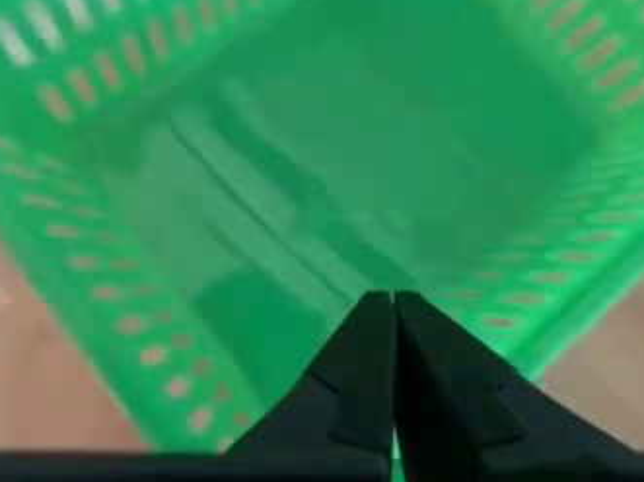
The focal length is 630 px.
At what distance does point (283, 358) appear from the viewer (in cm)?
28.0

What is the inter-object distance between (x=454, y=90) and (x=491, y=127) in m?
0.025

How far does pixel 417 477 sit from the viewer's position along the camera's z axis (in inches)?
3.27

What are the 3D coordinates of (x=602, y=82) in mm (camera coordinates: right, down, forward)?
(133, -76, 297)

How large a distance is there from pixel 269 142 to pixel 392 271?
0.266ft

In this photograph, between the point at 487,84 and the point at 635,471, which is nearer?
the point at 635,471

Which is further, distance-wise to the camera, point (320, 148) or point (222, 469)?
point (320, 148)

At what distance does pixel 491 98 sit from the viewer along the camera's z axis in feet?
1.010

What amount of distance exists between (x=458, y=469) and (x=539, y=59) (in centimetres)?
29.0

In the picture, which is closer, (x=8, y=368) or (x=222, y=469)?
(x=222, y=469)

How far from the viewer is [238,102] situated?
0.291 meters

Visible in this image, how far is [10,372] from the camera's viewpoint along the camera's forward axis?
28.0cm

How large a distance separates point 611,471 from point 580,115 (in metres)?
0.305

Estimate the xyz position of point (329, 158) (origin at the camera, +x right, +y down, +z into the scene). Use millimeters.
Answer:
(4, -39, 293)

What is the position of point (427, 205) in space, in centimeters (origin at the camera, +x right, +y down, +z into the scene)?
(4.9, -1.7, 29.5)

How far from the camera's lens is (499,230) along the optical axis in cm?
29.6

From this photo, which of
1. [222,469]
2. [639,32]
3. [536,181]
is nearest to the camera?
[222,469]

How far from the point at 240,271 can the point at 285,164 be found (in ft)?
0.174

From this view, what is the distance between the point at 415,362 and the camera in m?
0.082

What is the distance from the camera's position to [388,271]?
289 millimetres

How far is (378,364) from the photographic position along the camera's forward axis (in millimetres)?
76

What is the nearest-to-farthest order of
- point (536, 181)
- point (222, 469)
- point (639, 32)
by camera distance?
point (222, 469), point (639, 32), point (536, 181)

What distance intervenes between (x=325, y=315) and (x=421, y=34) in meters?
0.146
